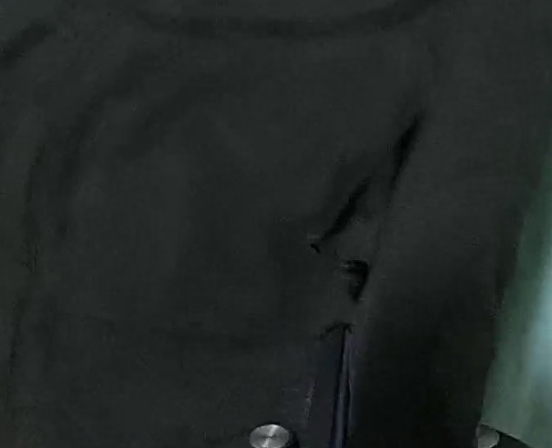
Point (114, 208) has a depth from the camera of 19.2 cm.
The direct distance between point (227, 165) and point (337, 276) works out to 5.6 cm.
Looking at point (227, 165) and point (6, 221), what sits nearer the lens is point (227, 165).
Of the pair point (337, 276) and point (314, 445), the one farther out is point (337, 276).
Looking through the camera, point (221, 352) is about 15.5 cm away.
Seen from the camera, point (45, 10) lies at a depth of 29.4 cm.
